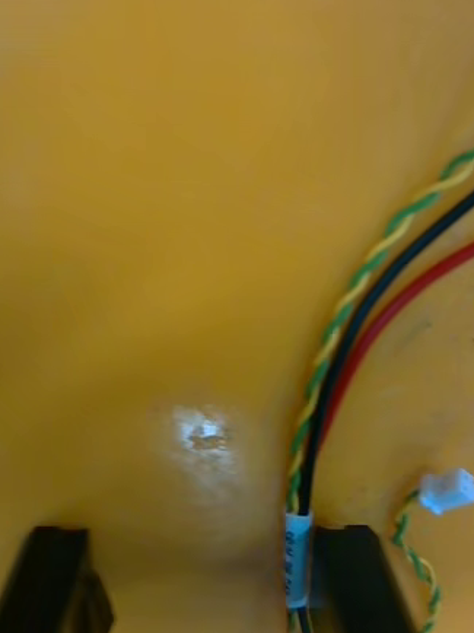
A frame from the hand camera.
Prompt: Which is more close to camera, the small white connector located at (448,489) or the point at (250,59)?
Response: The point at (250,59)

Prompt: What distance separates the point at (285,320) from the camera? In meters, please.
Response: 0.085 meters

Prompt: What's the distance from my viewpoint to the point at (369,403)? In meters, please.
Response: 0.095 meters

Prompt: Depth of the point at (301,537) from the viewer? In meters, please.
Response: 0.106 meters

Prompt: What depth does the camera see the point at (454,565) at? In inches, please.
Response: 4.6 inches

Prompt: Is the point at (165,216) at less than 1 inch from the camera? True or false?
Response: False

